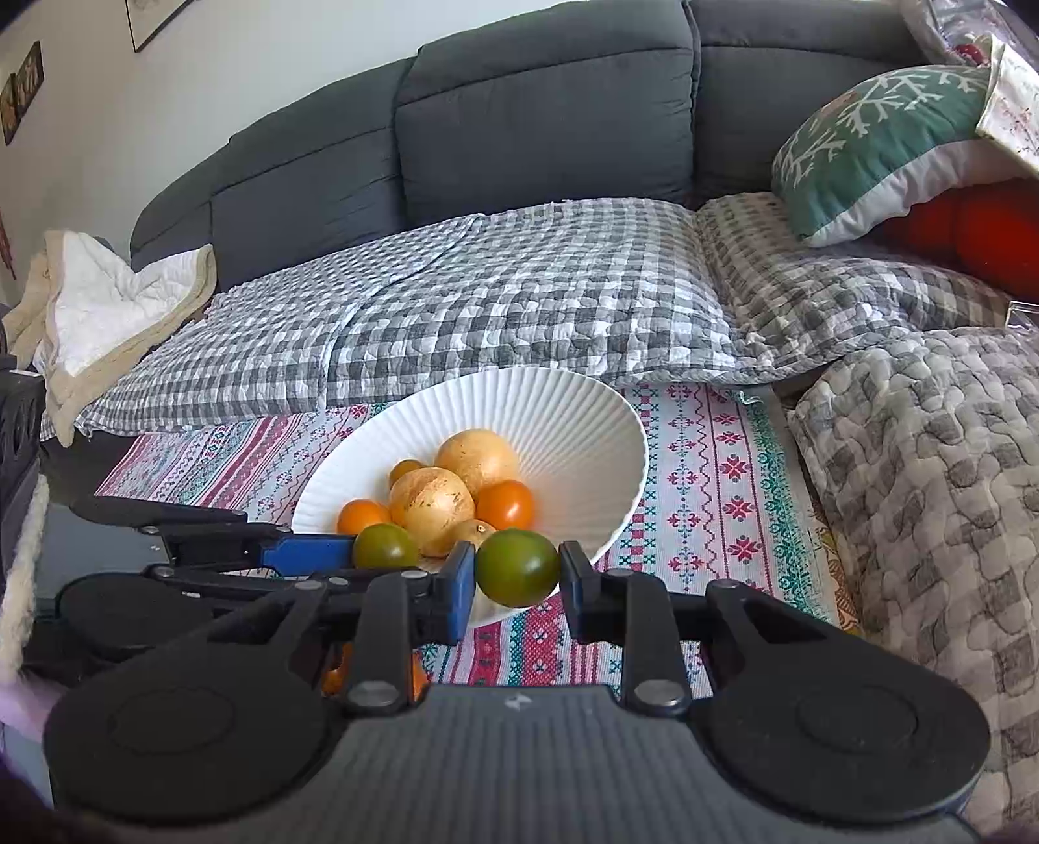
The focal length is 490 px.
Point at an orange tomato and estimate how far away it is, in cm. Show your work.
Pixel: (506, 502)
Edge pixels: (476, 505), (534, 505)
Size in pixels = 534 - 476 = 58 px
True size ≈ 3.1 cm
Distance from the camera = focal length × true size / size in pixels = 490 × 3.1 / 58 = 26.2 cm
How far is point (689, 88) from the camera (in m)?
0.598
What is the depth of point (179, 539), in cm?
15.3
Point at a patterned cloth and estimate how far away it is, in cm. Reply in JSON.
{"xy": [723, 508], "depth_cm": 25.0}
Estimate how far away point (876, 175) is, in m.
0.260
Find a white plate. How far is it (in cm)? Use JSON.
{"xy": [575, 435], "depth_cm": 29.2}
